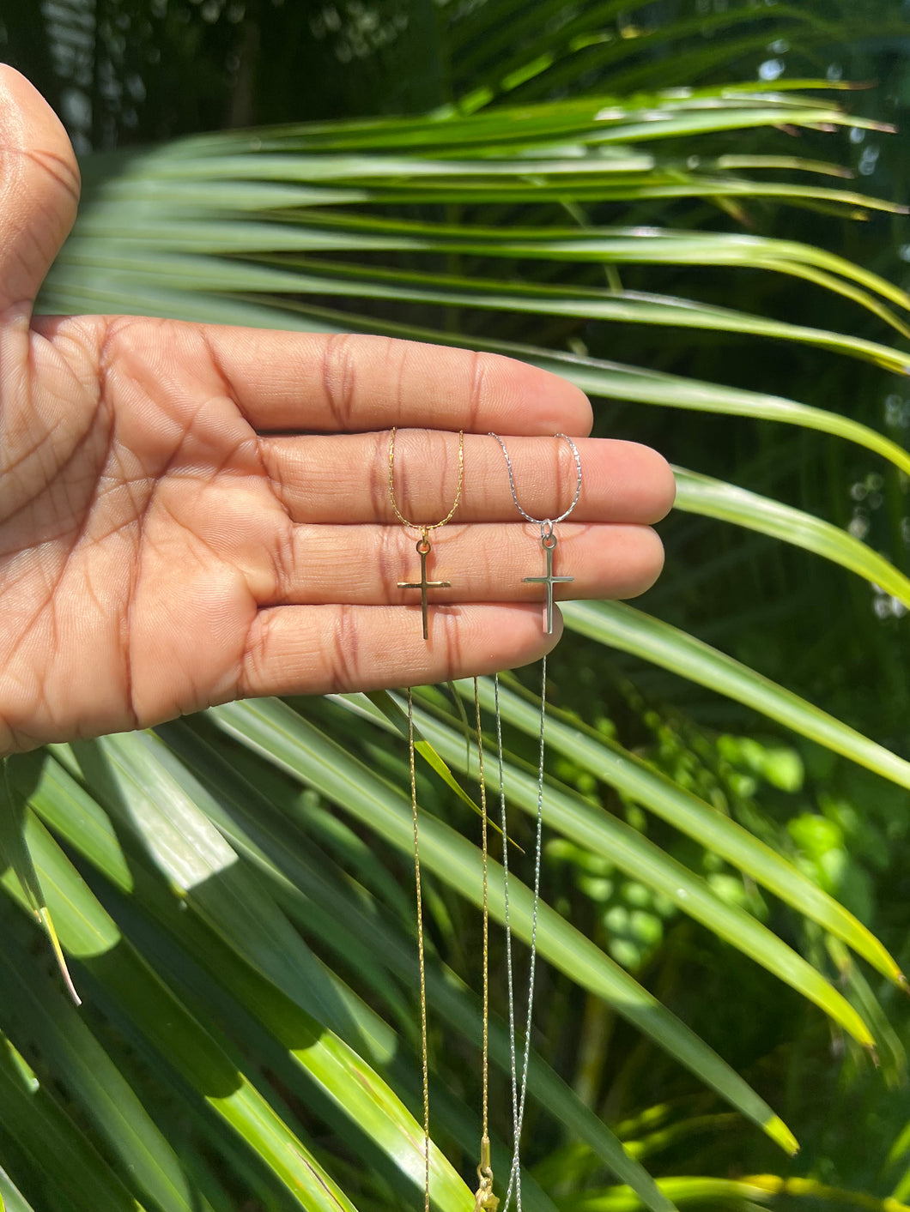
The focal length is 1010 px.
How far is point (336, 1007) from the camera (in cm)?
18.4
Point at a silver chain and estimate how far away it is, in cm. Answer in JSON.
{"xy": [537, 848], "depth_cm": 20.3}
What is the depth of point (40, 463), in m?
0.188
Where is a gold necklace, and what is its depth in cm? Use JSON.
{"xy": [425, 526], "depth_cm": 20.5}
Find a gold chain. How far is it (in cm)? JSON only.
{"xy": [393, 486], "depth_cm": 20.4}
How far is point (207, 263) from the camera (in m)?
0.221
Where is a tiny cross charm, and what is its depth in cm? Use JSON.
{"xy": [423, 581], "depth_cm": 19.6}
